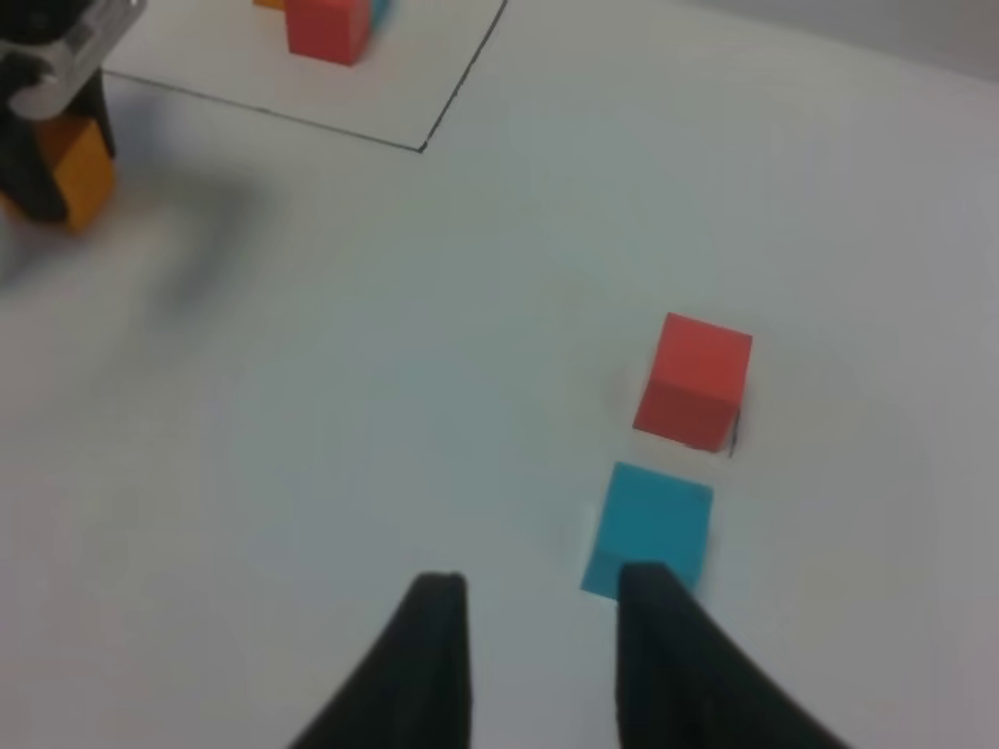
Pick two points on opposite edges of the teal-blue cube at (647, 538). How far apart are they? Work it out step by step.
Physical size ≈ 4.1 cm
Opposite edges: (598, 525), (704, 554)
Size in pixels = √((704 − 598)² + (554 − 525)²) = 110 px
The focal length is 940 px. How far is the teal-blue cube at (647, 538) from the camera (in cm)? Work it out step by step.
Depth = focal length × physical size ÷ size in pixels = 940 × 4.1 ÷ 110 = 35.0 cm
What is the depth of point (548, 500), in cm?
40.5
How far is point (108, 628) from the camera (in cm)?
35.4
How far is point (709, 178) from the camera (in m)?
0.551
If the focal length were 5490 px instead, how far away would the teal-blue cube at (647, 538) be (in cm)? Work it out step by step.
Depth = focal length × physical size ÷ size in pixels = 5490 × 4.1 ÷ 110 = 204.6 cm
